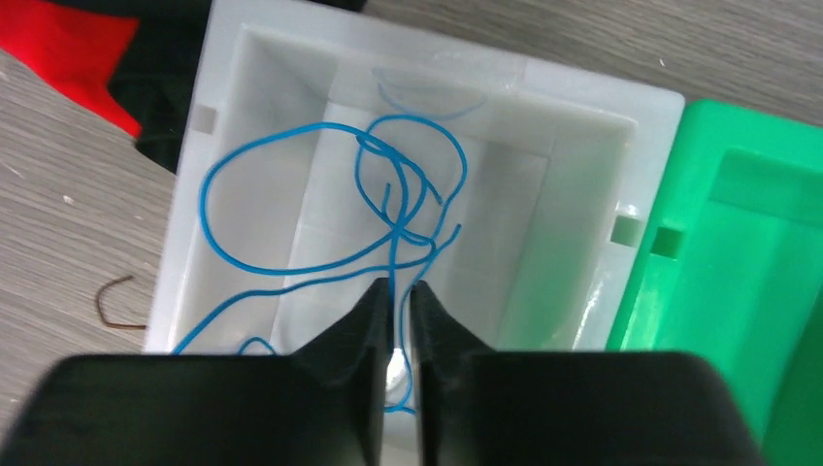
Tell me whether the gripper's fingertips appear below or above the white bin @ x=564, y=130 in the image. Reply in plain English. The gripper's fingertips appear below the white bin @ x=564, y=130 in the image.
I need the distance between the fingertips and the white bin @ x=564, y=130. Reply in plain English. Measured at the fingertips, my distance to the white bin is 2.9 inches.
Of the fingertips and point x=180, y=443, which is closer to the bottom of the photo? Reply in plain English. Point x=180, y=443 is closer to the bottom edge than the fingertips.
